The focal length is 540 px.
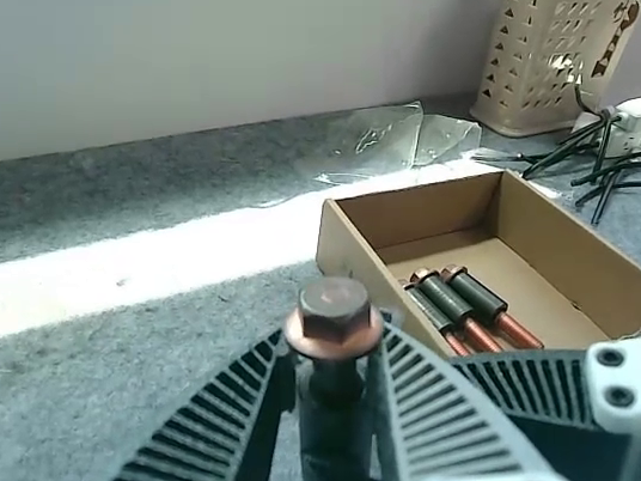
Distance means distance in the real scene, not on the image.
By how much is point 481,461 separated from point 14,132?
0.44 m

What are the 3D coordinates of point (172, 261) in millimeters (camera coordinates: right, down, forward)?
(-98, 14, 357)

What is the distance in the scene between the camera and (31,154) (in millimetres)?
433

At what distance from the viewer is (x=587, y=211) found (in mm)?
482

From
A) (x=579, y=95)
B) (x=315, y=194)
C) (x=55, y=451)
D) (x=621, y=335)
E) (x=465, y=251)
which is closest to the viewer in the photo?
(x=55, y=451)

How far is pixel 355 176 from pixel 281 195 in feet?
0.25

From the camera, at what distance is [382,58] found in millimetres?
560

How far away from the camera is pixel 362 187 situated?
1.538ft

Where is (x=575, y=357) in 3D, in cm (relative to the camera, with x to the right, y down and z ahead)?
(6.0, 2.8, 12.7)

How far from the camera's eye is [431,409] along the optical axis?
9.4 cm

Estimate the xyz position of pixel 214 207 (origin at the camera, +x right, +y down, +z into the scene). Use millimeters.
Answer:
(-82, -25, 417)

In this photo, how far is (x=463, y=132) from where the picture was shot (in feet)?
1.85

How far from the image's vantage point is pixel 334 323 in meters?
0.11

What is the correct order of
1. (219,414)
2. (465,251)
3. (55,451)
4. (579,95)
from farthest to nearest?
(579,95) > (465,251) > (55,451) > (219,414)

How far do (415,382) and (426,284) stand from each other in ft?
0.79

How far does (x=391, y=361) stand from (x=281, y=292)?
240mm

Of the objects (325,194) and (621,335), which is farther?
(325,194)

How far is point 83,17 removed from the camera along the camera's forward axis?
40.2cm

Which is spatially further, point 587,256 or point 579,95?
point 579,95

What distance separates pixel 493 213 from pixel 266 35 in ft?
0.82

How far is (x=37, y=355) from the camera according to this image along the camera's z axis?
281 millimetres

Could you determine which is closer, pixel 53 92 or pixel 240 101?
pixel 53 92

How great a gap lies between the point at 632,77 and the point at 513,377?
0.74 m
